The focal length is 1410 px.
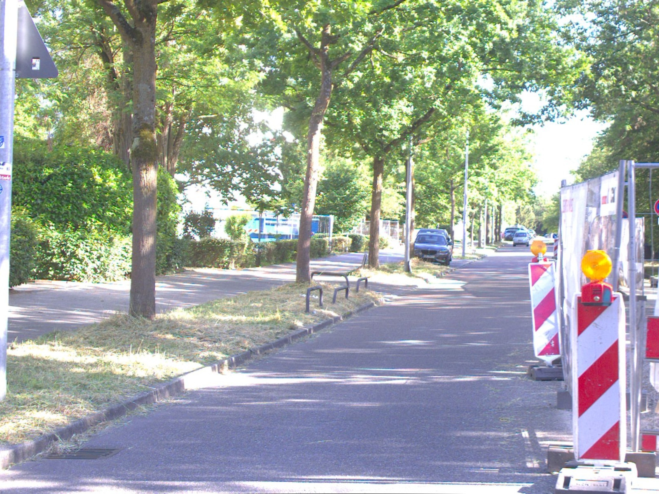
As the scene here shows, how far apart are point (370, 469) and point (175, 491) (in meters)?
1.44

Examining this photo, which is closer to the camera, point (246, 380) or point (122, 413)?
point (122, 413)

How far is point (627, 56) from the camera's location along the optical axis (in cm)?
4694

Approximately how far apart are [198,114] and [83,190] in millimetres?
4401

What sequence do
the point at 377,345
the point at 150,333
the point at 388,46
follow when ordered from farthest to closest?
the point at 388,46, the point at 377,345, the point at 150,333

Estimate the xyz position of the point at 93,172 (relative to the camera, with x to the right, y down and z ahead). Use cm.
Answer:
(-557, -174, 3328)

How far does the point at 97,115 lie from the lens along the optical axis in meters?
39.2

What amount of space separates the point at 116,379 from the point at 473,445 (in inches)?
180

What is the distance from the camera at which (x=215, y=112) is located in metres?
42.0

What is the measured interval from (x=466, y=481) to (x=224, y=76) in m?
28.2

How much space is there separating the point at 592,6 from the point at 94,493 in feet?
126

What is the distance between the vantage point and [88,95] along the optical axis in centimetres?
3614

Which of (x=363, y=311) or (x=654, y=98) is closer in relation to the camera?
(x=363, y=311)

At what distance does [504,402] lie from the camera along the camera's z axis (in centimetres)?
1325

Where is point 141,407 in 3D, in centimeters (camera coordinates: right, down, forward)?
(-166, 141, 1249)

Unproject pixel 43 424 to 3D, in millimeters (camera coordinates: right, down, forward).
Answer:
(-2194, 1352, 10805)

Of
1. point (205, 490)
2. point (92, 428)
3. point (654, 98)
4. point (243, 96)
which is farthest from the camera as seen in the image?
point (654, 98)

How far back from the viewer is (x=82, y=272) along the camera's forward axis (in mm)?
31806

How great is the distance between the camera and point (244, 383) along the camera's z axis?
15.1 metres

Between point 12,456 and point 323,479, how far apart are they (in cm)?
221

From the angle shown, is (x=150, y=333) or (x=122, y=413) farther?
(x=150, y=333)

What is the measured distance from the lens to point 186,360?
1596cm

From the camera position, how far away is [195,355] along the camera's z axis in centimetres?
1646
